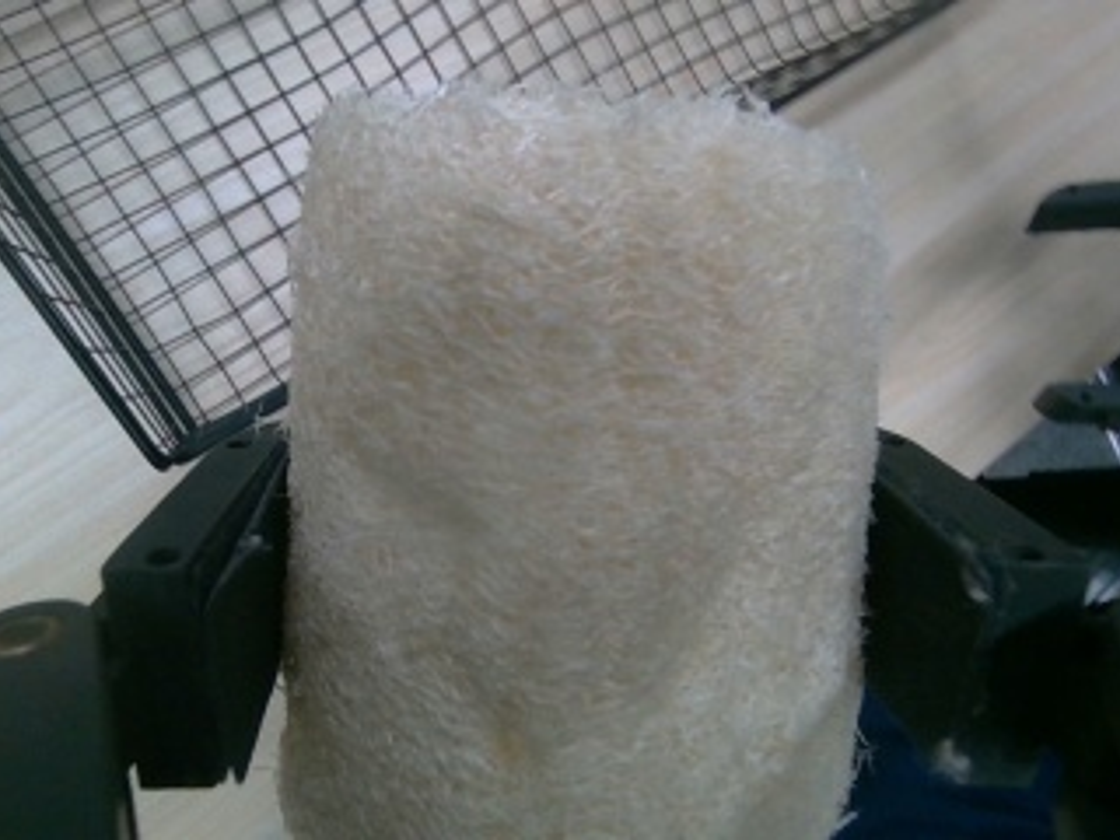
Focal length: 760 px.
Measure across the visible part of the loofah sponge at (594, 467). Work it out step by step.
True span ~ 5.8 cm
Endpoints: (296, 460), (870, 475)
Span in pixels = sqrt((870 - 296)**2 + (475 - 460)**2) = 574 px
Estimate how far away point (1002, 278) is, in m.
0.350
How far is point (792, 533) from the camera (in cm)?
7.3
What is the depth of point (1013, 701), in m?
0.068
